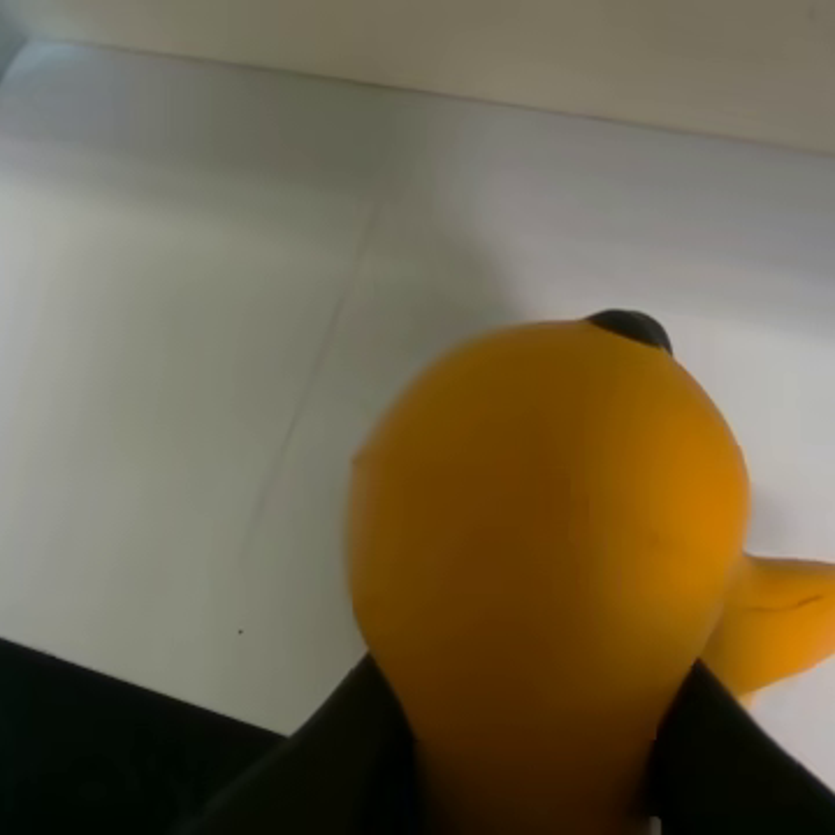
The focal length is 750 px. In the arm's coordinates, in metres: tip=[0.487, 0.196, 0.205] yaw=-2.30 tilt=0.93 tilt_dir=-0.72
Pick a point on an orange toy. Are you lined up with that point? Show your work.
Orange toy: at (548, 557)
Spot straight below the gripper: (486, 697)
Offset right in the image ~ 0.007 m
Offset up in the image ~ 0.010 m
Image right, in the arm's axes = (cos(yaw), sin(yaw)) = (cos(-2.30), sin(-2.30)) = (-0.666, -0.746)
Image up, in the arm's axes = (-sin(yaw), cos(yaw)) = (0.746, -0.666)
Move = offset right * image right + offset up * image up = 0.007 * (-0.666, -0.746) + 0.010 * (0.746, -0.666) = (0.003, -0.012) m
Target = tip + move = (0.487, 0.196) + (0.003, -0.012) = (0.490, 0.184) m
Distance to move = sqrt(0.003**2 + (-0.012)**2) = 0.012 m
Lined up (within 0.02 m)? 0.012 < 0.02, so yes
